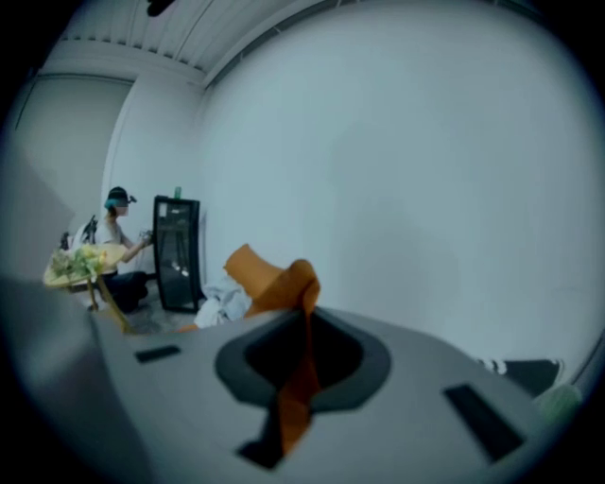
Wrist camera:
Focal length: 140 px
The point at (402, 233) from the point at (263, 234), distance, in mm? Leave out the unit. 561
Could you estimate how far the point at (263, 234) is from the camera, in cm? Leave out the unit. 65.7
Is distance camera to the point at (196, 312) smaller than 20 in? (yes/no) No.
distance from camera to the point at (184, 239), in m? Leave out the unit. 0.960
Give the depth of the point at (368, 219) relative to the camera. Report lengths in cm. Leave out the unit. 41.2
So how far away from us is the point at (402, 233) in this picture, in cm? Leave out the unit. 36.1
